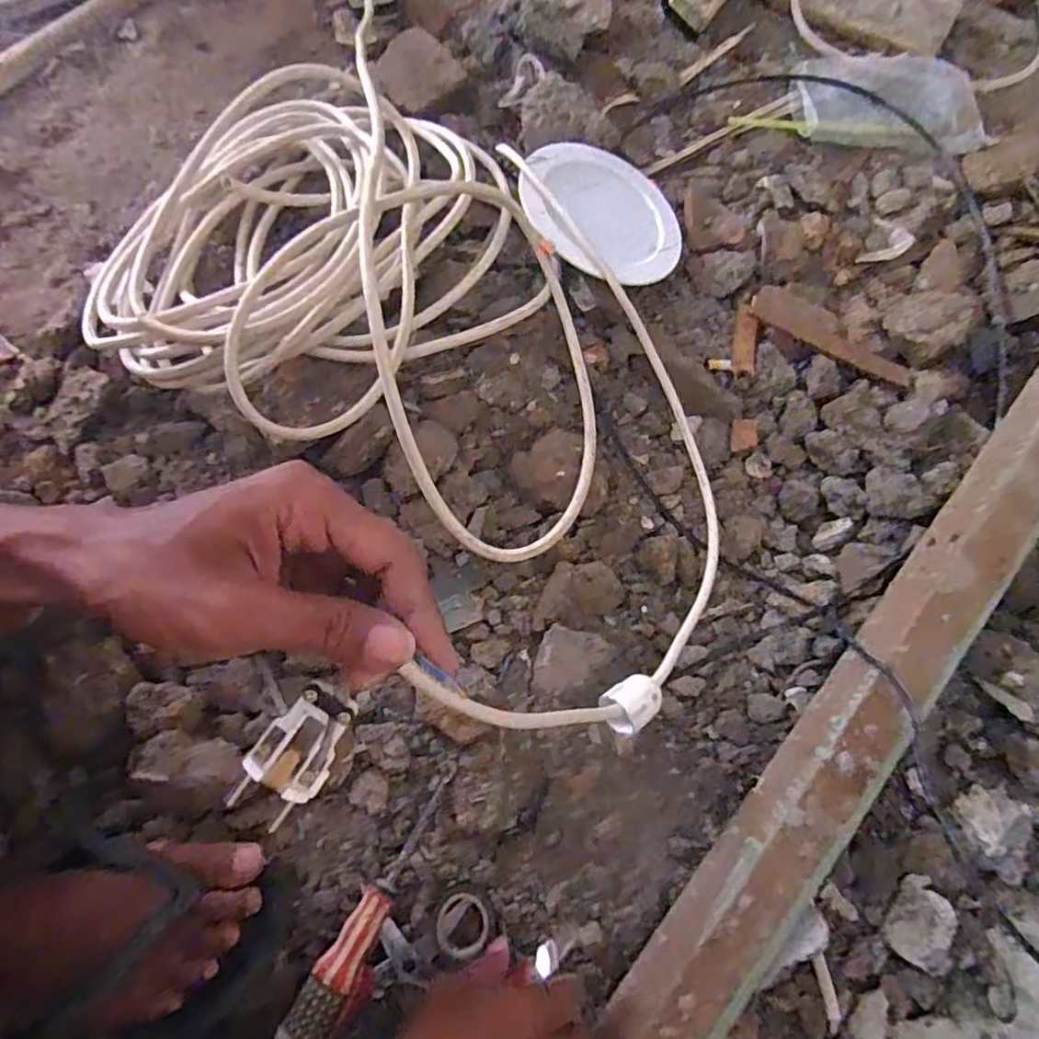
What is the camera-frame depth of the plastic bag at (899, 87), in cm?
75.4
